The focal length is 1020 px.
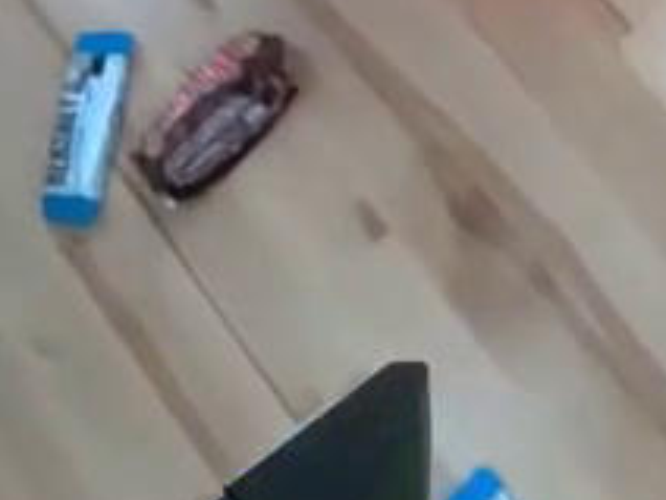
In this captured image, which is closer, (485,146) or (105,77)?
(485,146)

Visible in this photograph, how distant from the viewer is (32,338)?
0.52 metres

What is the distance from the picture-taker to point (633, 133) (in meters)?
0.44

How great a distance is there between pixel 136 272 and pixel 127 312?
0.02 metres

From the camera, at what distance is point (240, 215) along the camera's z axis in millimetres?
494

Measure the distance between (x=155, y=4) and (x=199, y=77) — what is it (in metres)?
0.06

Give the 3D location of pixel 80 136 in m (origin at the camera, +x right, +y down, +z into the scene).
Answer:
(-0.116, -0.054, 0.511)

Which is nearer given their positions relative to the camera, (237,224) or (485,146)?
(485,146)

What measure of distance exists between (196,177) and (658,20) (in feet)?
0.73

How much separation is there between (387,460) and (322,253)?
39.8 cm

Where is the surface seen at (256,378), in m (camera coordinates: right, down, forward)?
(-0.033, 0.059, 0.479)

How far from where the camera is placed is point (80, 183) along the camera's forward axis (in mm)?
508

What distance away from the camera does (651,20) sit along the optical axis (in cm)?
44.9

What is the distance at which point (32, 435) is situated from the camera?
0.51m

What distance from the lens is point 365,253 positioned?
1.551 ft

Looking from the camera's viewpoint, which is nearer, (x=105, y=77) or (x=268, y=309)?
(x=268, y=309)

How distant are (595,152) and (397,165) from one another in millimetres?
91

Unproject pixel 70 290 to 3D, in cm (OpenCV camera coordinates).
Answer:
(-12.1, 1.9, 51.4)

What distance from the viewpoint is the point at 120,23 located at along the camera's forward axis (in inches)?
20.83

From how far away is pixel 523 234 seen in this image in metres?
0.45

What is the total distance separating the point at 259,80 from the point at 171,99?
43 mm
